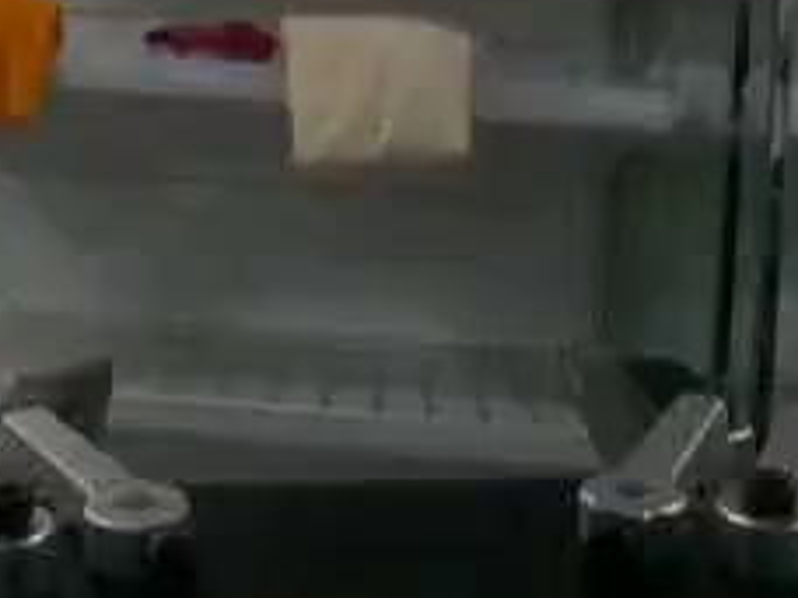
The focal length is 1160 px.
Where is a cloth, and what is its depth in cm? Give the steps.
Position in the image: (372, 68)
Opposite edges: (285, 90), (470, 90)
Size in the image = 470 - 285 = 185 px
True size ≈ 19.6 cm
Depth = focal length · true size / size in the image = 1160 · 19.6 / 185 = 122.9 cm
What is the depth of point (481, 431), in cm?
121.5
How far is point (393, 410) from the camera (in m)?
1.257
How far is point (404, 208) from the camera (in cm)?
158.8
